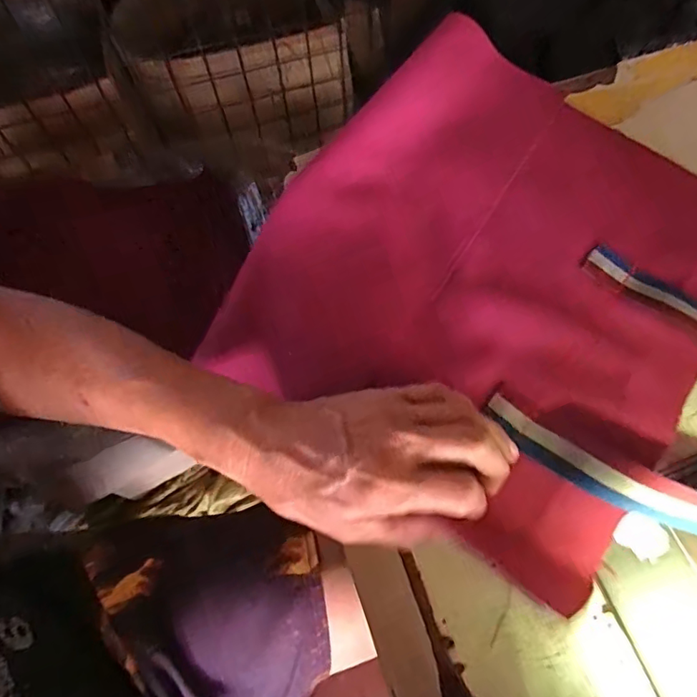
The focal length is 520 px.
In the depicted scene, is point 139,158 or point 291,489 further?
point 139,158

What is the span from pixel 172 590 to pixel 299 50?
81.0 cm

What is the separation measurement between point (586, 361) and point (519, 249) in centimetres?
8.8

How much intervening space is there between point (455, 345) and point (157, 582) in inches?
10.94

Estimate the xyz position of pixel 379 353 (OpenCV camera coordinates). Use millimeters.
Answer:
(21, 2, 341)

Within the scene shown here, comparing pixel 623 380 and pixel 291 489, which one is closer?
pixel 291 489

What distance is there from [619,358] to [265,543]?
0.288 meters

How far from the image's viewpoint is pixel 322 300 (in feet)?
1.174

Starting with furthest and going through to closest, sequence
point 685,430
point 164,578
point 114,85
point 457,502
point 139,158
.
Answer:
point 139,158 → point 114,85 → point 164,578 → point 685,430 → point 457,502

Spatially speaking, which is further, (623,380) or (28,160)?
(28,160)

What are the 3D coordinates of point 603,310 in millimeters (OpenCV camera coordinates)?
(173, -26, 342)

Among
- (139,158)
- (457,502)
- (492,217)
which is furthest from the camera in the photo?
(139,158)

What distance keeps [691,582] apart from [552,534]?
80 mm

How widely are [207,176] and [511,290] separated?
0.736 metres

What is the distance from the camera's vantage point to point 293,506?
0.906 feet

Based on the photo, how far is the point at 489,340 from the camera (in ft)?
1.111

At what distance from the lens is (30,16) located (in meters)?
0.680

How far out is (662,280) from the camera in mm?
349

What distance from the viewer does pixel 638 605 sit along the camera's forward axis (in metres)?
0.282

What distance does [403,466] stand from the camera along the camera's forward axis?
10.29 inches

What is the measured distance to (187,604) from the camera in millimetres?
389

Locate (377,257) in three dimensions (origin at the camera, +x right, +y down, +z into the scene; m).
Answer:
(0.021, -0.064, 0.358)

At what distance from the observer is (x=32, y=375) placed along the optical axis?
1.051 ft
